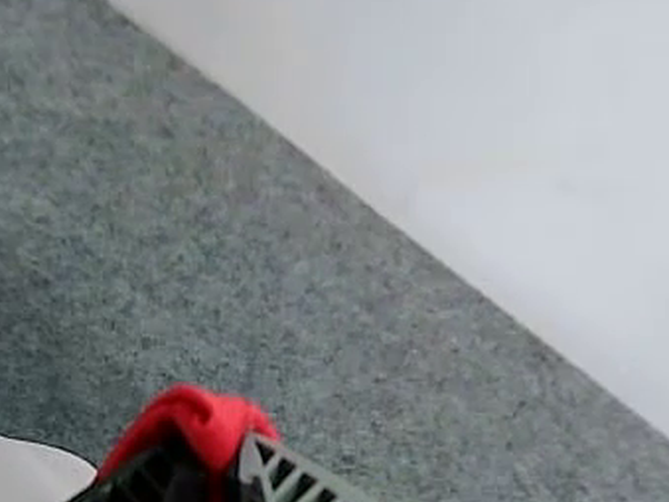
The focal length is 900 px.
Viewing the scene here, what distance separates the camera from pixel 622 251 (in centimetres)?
40.6

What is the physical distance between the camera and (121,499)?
0.109 metres

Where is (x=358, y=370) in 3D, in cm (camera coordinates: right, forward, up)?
(0.9, 34.4, -4.6)

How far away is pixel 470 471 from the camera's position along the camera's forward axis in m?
0.343

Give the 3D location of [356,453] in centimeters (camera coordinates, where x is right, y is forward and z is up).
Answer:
(0.8, 32.4, -7.3)

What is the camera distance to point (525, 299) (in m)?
0.432

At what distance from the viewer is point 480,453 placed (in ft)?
1.146

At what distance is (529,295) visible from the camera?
431mm

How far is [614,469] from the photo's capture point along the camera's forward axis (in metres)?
0.377

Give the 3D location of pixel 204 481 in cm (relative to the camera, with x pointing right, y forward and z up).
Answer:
(-1.8, 12.2, -3.2)

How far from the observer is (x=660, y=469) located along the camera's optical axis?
389mm

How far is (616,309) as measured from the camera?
1.378ft
